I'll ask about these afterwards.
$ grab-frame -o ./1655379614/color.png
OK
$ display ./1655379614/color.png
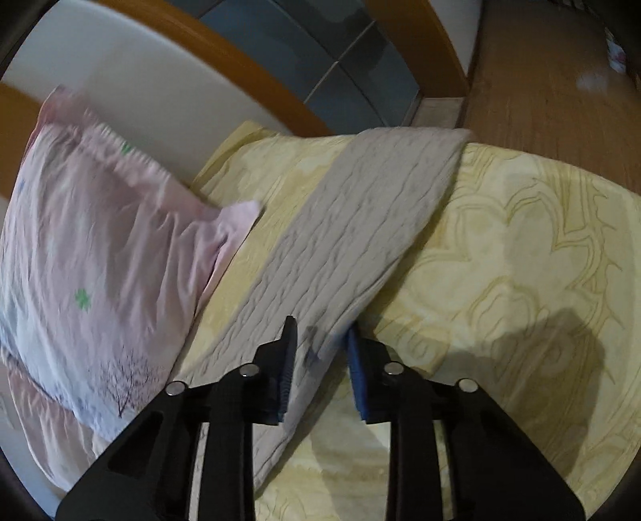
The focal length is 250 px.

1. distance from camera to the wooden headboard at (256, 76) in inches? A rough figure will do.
approx. 14 inches
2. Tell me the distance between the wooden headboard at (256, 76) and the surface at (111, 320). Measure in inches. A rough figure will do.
approx. 17 inches
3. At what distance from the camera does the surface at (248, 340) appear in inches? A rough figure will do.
approx. 6 inches
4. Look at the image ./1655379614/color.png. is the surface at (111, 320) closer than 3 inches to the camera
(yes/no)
no
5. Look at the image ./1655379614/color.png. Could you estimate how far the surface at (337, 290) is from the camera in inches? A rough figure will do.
approx. 5 inches
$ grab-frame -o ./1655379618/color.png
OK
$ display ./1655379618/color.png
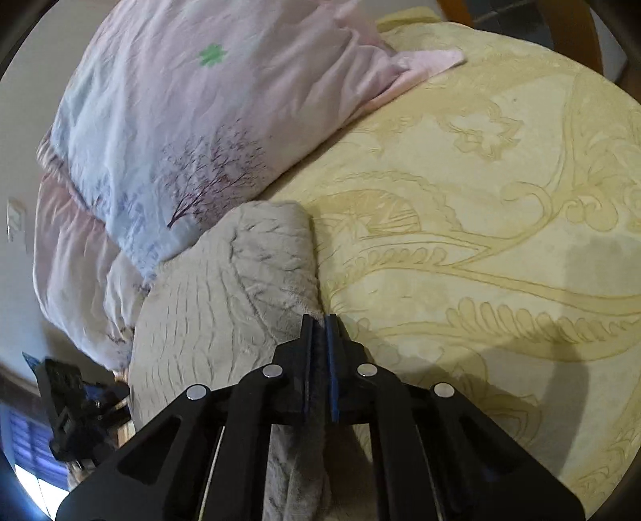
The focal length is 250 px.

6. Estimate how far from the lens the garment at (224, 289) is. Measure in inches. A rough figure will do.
approx. 6 inches
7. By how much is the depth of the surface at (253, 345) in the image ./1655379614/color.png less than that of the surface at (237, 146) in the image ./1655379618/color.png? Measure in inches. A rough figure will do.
1 inch
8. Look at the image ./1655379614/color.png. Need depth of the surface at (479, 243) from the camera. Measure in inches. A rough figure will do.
approx. 4 inches
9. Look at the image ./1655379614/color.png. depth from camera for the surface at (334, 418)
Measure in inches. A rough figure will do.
approx. 4 inches
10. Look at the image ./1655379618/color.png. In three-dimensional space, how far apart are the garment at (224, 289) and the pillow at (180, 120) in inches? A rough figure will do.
approx. 6 inches
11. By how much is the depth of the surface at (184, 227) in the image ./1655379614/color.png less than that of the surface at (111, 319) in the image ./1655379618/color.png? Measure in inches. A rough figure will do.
4 inches
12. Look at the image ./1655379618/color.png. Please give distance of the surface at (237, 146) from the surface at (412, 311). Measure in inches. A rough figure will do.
approx. 7 inches
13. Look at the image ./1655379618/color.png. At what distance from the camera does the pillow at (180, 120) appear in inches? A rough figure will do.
approx. 6 inches
